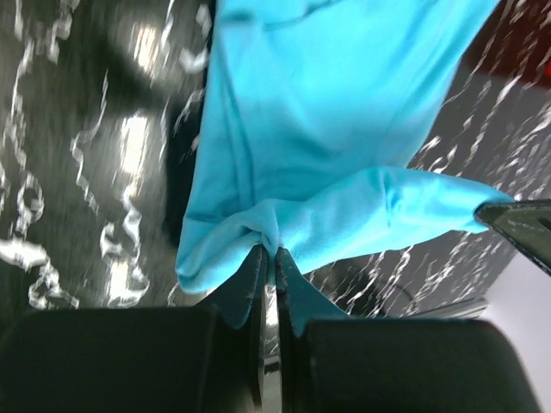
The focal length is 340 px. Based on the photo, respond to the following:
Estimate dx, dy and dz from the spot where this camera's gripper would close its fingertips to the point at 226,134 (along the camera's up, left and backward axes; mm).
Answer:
(66, 29, -61)

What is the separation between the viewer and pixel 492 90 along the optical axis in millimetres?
329

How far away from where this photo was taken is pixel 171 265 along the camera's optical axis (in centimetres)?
25.7

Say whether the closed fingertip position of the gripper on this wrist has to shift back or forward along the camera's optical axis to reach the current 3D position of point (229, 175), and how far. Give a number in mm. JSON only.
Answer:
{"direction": "forward", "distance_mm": 75}

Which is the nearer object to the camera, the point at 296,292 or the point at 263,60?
the point at 296,292

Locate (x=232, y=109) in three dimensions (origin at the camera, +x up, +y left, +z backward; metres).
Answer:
(0.061, 0.027, -0.203)

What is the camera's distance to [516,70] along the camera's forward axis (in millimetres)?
329

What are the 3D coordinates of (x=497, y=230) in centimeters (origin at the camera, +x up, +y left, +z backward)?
(-1.4, -15.3, -23.1)

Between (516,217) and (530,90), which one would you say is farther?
(530,90)

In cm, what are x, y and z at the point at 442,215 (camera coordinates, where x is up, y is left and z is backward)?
(-0.4, -11.2, -22.6)

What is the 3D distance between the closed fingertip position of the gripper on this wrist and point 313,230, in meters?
0.048

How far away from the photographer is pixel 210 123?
0.203 m

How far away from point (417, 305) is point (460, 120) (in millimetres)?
343

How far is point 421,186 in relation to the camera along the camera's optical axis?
0.709 ft

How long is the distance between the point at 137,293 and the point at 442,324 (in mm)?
261

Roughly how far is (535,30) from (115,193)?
387 mm

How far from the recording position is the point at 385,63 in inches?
9.27

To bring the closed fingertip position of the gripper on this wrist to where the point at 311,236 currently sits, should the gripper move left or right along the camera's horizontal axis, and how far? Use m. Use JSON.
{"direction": "right", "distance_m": 0.021}

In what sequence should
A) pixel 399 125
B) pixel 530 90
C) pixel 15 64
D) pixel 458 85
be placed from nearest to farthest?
pixel 15 64 < pixel 399 125 < pixel 458 85 < pixel 530 90

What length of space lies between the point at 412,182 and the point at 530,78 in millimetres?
255

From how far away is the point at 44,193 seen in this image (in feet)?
0.606

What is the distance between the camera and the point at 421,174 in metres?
0.221

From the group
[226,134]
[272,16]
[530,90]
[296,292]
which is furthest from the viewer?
[530,90]

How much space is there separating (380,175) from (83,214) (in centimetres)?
18.5

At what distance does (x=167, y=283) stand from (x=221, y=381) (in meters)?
0.245

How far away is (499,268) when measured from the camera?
0.663 m
